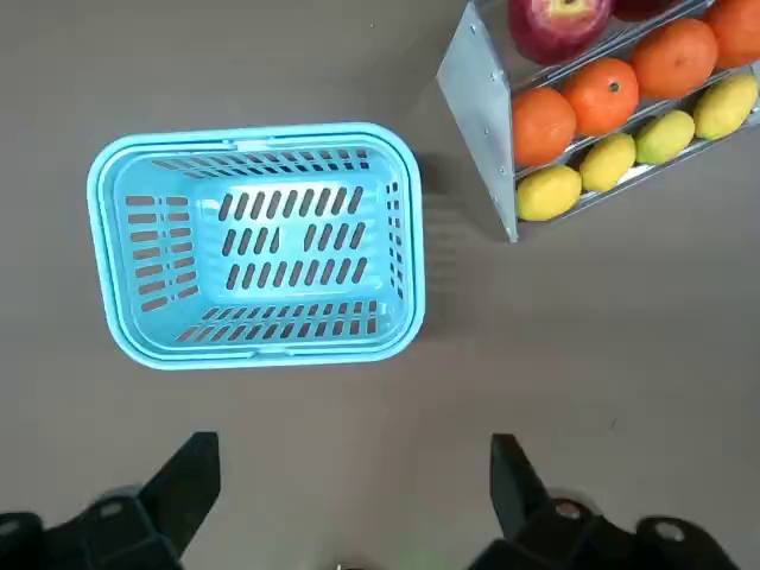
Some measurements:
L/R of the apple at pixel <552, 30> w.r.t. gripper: Right.
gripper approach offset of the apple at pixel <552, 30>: 22.2 cm.
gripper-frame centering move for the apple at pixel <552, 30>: Right 13.4 cm, up 22.3 cm.
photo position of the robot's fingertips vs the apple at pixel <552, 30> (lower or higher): Lower.
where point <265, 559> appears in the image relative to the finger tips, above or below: Below.
